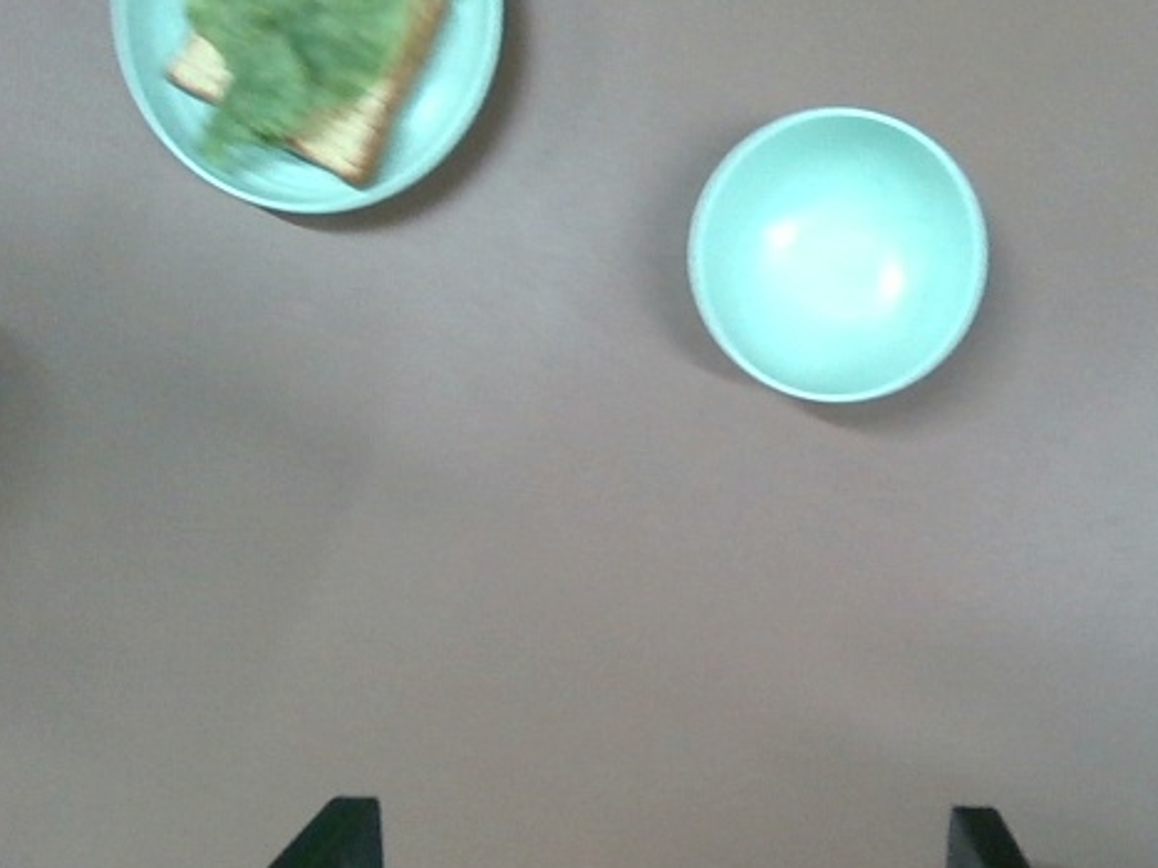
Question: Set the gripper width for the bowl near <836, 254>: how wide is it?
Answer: The real-world width of the bowl near <836, 254> is close to 13.6 cm.

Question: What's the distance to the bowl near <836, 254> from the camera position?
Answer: The depth of the bowl near <836, 254> is 48.8 cm.

